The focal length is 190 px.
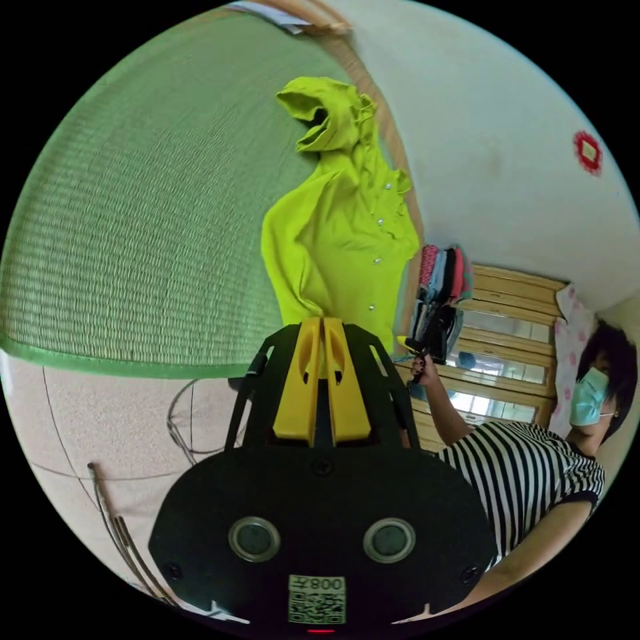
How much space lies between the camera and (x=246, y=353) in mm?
245

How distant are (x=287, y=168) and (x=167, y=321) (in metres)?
0.279

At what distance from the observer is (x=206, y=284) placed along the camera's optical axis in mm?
186

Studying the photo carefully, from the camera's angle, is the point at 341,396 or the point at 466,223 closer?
the point at 341,396

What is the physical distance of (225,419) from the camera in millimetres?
947

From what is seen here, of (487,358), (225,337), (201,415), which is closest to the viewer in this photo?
(225,337)

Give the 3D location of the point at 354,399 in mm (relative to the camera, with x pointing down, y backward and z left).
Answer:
(31, -74, -13)

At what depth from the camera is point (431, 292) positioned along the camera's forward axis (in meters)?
1.358

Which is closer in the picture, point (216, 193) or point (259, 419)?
point (259, 419)

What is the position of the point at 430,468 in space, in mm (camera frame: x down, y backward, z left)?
(45, -43, -34)

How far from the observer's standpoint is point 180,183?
12.9cm

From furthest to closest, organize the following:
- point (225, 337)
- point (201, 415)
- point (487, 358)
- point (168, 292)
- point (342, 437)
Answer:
point (487, 358), point (201, 415), point (225, 337), point (168, 292), point (342, 437)

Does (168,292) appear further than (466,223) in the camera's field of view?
No

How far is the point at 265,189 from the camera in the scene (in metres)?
0.218

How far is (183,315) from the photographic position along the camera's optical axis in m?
0.170

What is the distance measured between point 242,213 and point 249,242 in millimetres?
39

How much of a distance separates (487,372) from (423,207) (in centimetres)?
169.5

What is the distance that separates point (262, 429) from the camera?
0.062 m

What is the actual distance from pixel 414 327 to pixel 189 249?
1.563 metres

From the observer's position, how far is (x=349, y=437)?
2.42 inches

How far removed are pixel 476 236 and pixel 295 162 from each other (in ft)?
5.642

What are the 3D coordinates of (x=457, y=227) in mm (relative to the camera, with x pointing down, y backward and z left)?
(-813, -1187, -1115)

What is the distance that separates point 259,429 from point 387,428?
4.8 cm
